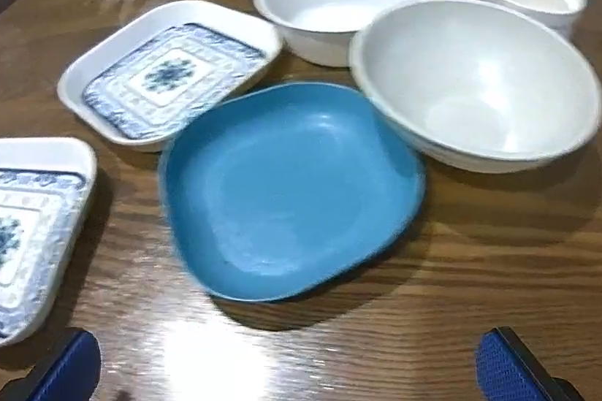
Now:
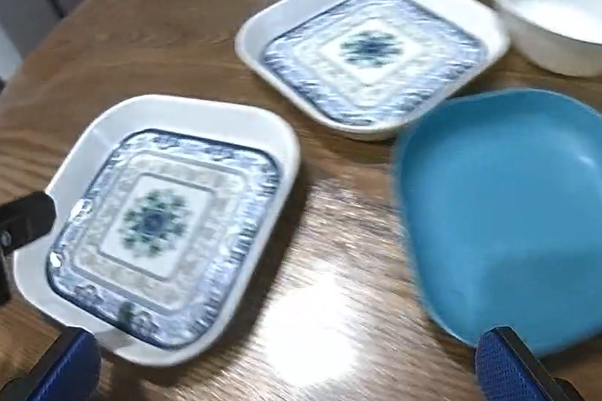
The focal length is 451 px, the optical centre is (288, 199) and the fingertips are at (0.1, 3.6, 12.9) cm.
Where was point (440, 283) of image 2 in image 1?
[209, 256]
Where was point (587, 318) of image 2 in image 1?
[336, 265]
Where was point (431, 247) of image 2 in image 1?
[198, 229]
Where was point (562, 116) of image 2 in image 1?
[323, 100]
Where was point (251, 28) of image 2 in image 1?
[72, 74]
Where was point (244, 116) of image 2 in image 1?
[63, 146]
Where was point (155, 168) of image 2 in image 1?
[0, 199]
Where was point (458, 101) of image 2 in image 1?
[220, 105]
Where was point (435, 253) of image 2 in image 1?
[202, 233]
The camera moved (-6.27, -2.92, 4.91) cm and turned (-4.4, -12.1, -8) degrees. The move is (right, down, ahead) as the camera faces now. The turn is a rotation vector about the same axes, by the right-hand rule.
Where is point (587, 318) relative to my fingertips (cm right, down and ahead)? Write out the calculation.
Match in image 1: (336, 265)
Lens distortion: too large to triangulate
Depth by eye ~ 16.4 cm
Right of the camera ~ 13.3 cm
Down from the camera ~ 5.3 cm
From the fingertips = (right, down, depth) - fingertips = (13.3, 5.3, 16.4) - (0.1, 3.6, 12.9) = (13.2, 1.7, 3.5) cm
If I closed now, would that point be between the fingertips? no
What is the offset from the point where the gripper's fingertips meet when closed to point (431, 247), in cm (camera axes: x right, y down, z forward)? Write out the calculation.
Match in image 1: (198, 229)
Lens distortion: small
Without the rotation = (198, 229) rotated by (4.4, 12.1, 8) degrees = (293, 188)
Parallax in x = 293 - 431 = -138 px
Pixels from centre = 293 - 288 = 5 px
Depth = (focal length * move right - pixels from centre * move ahead) / parallax = (451 * (-6.27) - 5 * 4.91) / (-138) = (-2827.77 - 24.55) / (-138) = -2852.32 / (-138) = 20.7 cm
Right of the camera ~ 6.8 cm
Down from the camera ~ 2.3 cm
From the fingertips = (right, down, depth) - fingertips = (6.8, 2.3, 20.7) - (0.1, 3.6, 12.9) = (6.7, -1.3, 7.8) cm
If I closed now, would that point be between the fingertips? no
